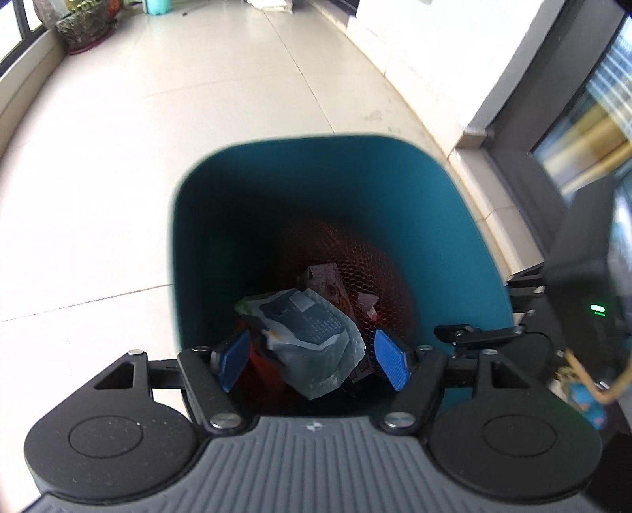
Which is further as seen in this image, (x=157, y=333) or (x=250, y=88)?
(x=250, y=88)

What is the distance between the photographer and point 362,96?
724 mm

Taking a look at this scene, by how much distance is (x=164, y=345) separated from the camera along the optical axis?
0.39m

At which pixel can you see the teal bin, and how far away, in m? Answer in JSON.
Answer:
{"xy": [434, 220], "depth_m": 0.257}

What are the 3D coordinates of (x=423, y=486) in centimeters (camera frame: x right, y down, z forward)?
(2.0, 4.0, 3.9)

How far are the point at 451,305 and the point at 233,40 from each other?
1.10 m

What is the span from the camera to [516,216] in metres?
0.57

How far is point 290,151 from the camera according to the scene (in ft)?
0.74

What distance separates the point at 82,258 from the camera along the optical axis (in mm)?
421

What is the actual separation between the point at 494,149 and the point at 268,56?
73.2 cm

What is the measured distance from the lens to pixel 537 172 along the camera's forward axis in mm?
500

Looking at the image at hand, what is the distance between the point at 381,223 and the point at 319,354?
0.536 feet

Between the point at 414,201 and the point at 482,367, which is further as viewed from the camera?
the point at 414,201

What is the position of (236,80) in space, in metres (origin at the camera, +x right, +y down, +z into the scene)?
(-0.216, -0.506, 0.689)

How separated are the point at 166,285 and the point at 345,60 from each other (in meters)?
0.88

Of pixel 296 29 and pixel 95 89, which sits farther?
pixel 296 29

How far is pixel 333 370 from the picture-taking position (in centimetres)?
24.5

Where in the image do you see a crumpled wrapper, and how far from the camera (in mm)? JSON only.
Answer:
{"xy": [311, 339], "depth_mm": 239}

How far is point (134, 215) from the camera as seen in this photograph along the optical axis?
1.553 feet
